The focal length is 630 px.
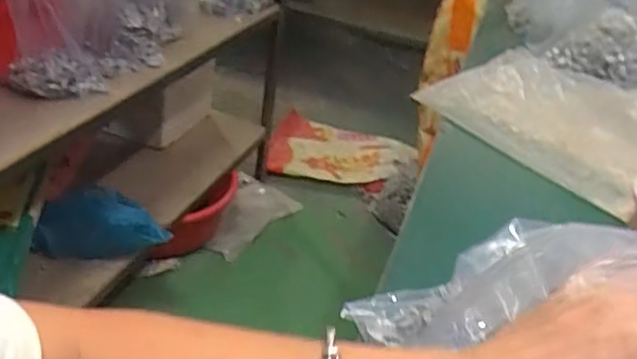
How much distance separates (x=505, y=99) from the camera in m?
0.934

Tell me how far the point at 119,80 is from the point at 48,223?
1.189ft

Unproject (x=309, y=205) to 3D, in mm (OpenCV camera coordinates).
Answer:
(-28, 77, 1885)

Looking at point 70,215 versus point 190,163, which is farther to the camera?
point 190,163

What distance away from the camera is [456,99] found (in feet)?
2.980

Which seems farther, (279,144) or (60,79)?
(279,144)

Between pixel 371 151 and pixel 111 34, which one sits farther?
pixel 371 151

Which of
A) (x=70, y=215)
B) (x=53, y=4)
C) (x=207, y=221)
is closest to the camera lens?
(x=53, y=4)

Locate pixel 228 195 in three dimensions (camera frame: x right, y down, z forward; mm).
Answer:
(-223, 40, 1547)

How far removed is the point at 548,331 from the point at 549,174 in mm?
567

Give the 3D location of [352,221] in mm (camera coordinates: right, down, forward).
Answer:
(93, 121, 1817)

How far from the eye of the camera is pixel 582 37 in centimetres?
110.3

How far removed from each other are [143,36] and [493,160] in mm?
658

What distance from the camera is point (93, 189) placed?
1.282 meters

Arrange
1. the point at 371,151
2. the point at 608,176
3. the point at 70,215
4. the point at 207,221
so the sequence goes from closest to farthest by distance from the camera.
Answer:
1. the point at 608,176
2. the point at 70,215
3. the point at 207,221
4. the point at 371,151

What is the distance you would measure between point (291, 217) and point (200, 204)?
0.385 m

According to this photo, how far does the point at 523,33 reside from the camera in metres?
1.199

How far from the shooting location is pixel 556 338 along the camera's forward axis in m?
0.278

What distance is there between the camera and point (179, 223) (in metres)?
1.507

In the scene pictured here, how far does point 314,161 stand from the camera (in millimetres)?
2029

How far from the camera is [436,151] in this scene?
865 millimetres

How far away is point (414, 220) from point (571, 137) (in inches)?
9.58
